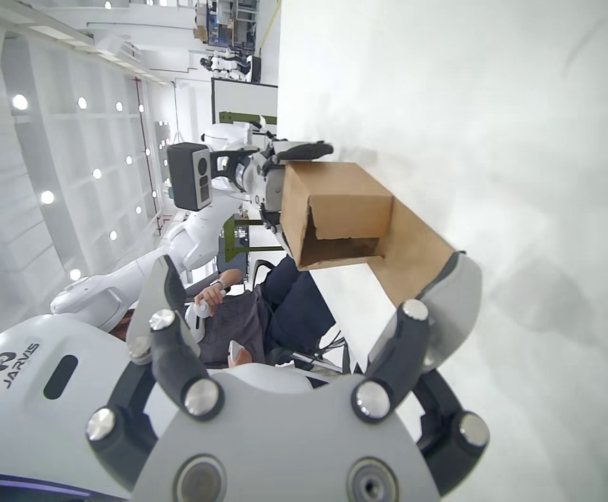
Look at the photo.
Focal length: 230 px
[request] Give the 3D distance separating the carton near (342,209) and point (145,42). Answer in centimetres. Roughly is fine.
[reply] 665
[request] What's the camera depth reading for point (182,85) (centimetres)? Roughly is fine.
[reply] 584
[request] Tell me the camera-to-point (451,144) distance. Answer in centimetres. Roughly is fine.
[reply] 14
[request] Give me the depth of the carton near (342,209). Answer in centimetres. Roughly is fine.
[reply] 19
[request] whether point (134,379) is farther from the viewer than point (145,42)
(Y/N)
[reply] N
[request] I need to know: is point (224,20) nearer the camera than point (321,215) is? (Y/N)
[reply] N
